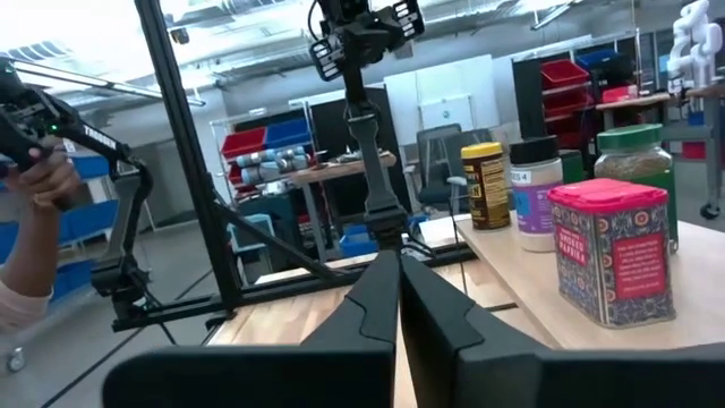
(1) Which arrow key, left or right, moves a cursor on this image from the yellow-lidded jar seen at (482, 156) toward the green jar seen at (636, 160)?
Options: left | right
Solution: right
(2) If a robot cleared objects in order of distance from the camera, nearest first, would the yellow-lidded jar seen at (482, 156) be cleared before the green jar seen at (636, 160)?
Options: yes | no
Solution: no
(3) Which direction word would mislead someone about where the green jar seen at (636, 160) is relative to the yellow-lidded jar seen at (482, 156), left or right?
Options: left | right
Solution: left
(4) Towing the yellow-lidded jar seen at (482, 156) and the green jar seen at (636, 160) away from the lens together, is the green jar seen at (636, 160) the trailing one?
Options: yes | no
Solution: yes
